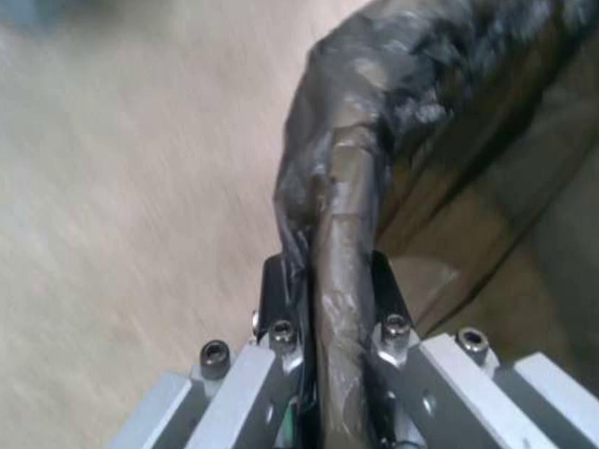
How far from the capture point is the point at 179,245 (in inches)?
13.17

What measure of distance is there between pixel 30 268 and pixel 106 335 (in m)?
0.08

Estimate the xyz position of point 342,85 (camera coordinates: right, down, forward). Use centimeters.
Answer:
(1.6, -3.8, 13.3)

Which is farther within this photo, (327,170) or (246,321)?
(246,321)

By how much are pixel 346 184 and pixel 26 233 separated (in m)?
0.30

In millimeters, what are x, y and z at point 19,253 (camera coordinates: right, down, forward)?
(-233, 18, 286)

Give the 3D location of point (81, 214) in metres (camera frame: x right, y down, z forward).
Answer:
(-0.197, -0.007, 0.314)

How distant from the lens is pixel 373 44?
13.9cm

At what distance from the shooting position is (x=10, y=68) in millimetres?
342

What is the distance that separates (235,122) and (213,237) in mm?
118

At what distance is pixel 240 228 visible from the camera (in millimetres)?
363

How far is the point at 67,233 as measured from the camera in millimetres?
305

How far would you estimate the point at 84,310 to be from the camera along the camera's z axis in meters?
0.29

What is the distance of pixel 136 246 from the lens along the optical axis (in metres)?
0.32

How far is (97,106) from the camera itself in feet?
1.18

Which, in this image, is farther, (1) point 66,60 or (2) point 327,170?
(1) point 66,60

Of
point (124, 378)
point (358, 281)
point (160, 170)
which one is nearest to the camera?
point (358, 281)

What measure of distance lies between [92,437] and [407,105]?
0.28 meters

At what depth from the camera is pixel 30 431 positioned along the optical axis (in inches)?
9.71

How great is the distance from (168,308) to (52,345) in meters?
0.09

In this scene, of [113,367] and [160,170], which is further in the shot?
[160,170]

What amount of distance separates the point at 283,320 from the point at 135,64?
0.37 metres

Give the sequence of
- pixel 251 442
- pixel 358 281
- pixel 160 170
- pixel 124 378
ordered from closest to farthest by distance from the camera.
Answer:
pixel 251 442 < pixel 358 281 < pixel 124 378 < pixel 160 170
